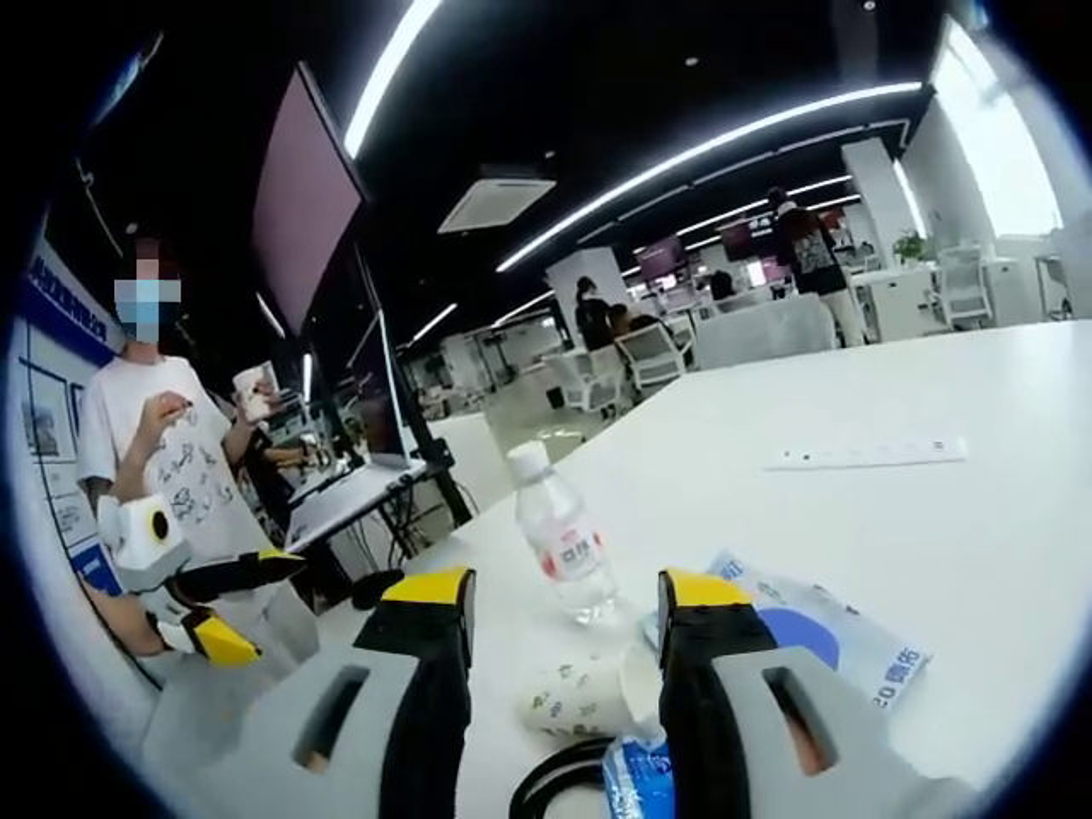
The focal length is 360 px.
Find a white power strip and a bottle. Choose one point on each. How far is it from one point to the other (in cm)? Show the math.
White power strip: pixel (813, 459), depth ≈ 39.1 cm
Bottle: pixel (551, 516), depth ≈ 27.5 cm
Offset in the image plane ≈ 34.0 cm
Depth offset = 39.1 - 27.5 = 11.6 cm
Straight-line distance = √(offset in the image plane² + depth offset²) = √(34.0² + 11.6²) = 35.9 cm
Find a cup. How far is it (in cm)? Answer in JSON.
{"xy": [592, 695], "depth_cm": 15.9}
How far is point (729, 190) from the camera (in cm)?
430.1
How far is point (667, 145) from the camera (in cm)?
301.4
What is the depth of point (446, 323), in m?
5.033
